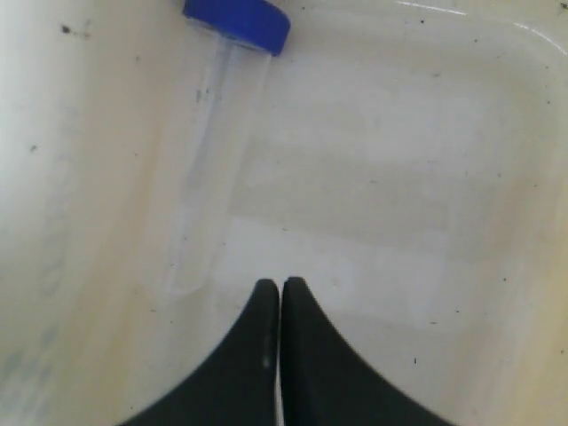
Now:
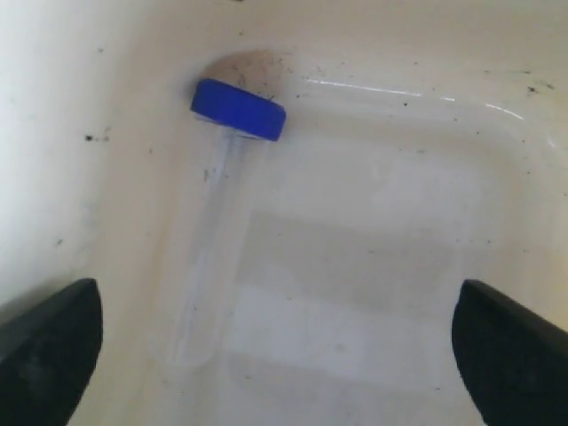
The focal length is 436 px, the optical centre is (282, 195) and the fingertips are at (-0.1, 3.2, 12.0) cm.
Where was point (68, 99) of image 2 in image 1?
out of view
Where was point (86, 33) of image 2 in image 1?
out of view
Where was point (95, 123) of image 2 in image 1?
[73, 13]
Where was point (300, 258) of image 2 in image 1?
[297, 188]
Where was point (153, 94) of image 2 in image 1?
out of view
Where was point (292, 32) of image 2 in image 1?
out of view
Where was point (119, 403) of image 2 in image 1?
[105, 330]
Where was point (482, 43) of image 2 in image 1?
out of view
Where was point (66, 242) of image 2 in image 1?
[41, 150]
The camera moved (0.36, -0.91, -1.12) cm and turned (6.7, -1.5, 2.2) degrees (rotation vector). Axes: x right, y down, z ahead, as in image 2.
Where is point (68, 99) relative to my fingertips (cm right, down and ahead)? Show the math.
Match in image 1: out of view, so can't triangulate
Depth by eye ≈ 10.9 cm
Right of the camera = (x - centre x) × depth / focal length = (68 - 282) × 10.9 / 436 = -5.3 cm
Down from the camera = (y - centre y) × depth / focal length = (99 - 195) × 10.9 / 436 = -2.4 cm
Offset = (right, down, depth) - fingertips = (-5.3, -2.4, 10.9) - (-0.1, 3.2, 12.0) = (-5.2, -5.6, -1.1) cm
Would closing now pinch that exact spot? no
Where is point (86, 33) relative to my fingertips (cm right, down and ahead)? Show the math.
Match in image 1: out of view, so can't triangulate
Depth by eye ≈ 10.4 cm
Right of the camera = (x - centre x) × depth / focal length = (86 - 282) × 10.4 / 436 = -4.7 cm
Down from the camera = (y - centre y) × depth / focal length = (33 - 195) × 10.4 / 436 = -3.9 cm
Offset = (right, down, depth) - fingertips = (-4.7, -3.9, 10.4) - (-0.1, 3.2, 12.0) = (-4.6, -7.1, -1.6) cm
Would closing now pinch that exact spot? no
